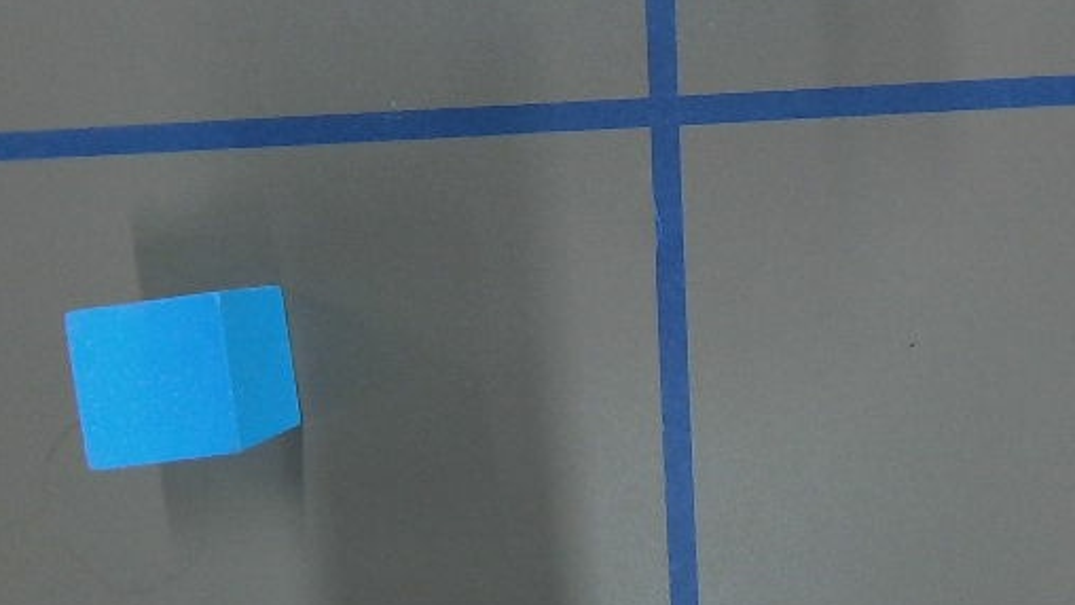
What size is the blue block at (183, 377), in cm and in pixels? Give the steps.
Actual size ≈ 6.7 cm
Endpoints: (76, 392), (290, 363)
Apparent size = sqrt((290 - 76)^2 + (392 - 363)^2) = 216 px
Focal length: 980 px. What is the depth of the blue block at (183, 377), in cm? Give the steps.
Distance = focal length * actual size / apparent size = 980 * 6.7 / 216 = 30.4 cm
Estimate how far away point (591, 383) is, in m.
0.348
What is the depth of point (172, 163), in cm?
34.7
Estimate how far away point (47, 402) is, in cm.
35.5
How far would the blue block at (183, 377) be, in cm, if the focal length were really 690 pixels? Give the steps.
Distance = focal length * actual size / apparent size = 690 * 6.7 / 216 = 21.4 cm
